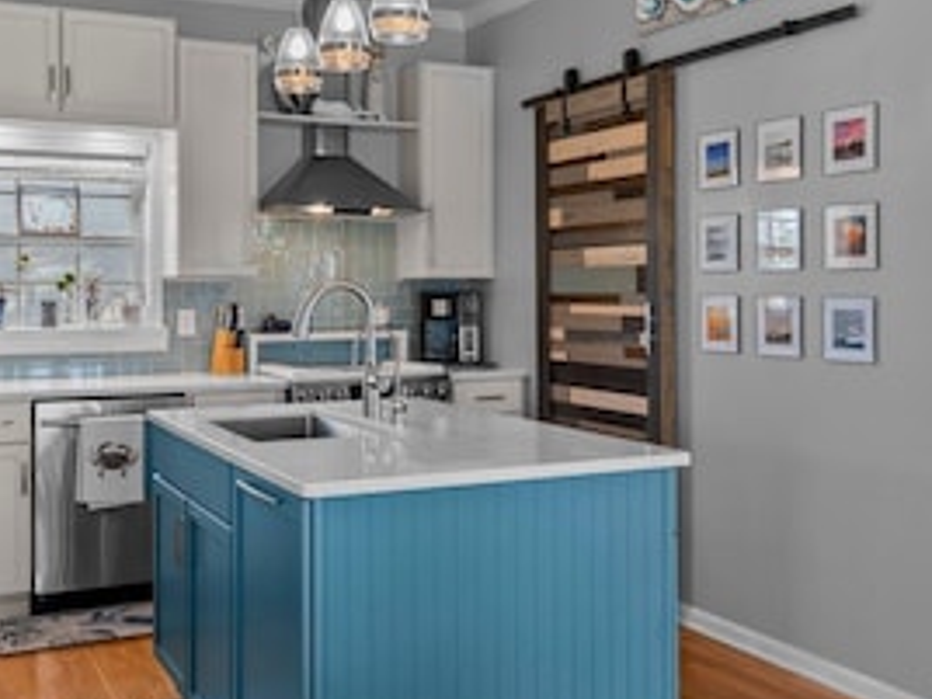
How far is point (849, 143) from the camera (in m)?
3.648
